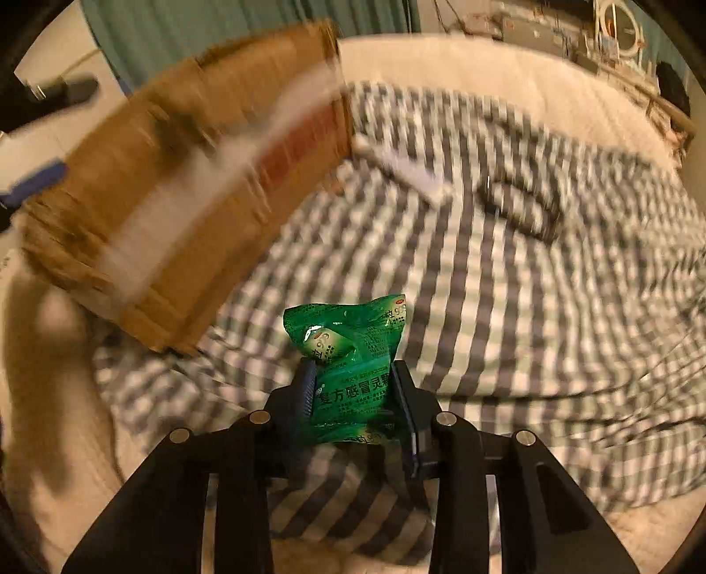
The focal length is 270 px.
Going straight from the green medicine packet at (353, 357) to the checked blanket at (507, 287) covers 4.5 in.
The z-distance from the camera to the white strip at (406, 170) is 8.4 in.
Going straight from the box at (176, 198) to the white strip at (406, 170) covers 7.1 in.
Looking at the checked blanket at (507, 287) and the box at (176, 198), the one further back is the checked blanket.
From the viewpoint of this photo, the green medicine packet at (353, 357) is 4.2 in away.
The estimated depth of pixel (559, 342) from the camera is 5.0 in.
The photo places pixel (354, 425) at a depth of 3.9 in.
